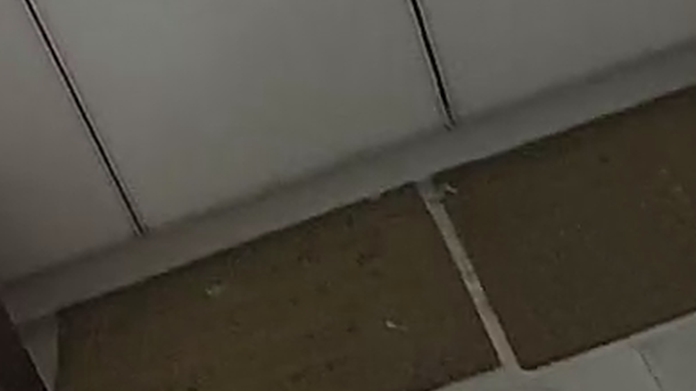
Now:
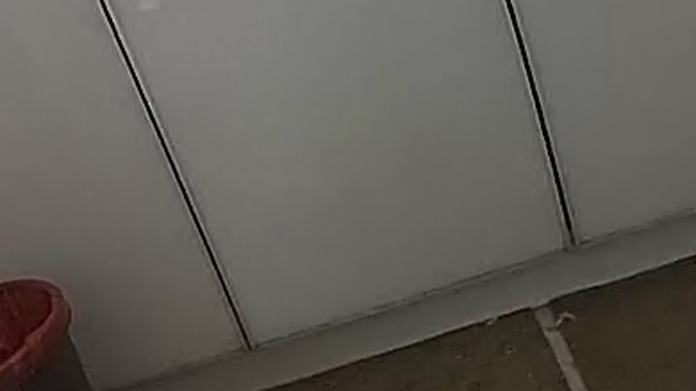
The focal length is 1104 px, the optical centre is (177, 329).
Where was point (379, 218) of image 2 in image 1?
[260, 103]
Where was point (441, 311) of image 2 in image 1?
[326, 190]
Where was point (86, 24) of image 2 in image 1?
out of view
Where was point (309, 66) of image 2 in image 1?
out of view
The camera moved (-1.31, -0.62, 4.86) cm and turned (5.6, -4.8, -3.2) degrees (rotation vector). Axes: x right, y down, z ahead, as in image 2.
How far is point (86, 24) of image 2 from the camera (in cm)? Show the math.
Same point in image 1: out of view, so can't triangulate
Depth: about 112.1 cm
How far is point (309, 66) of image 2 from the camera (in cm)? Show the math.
Same point in image 1: out of view, so can't triangulate
Depth: about 113.0 cm
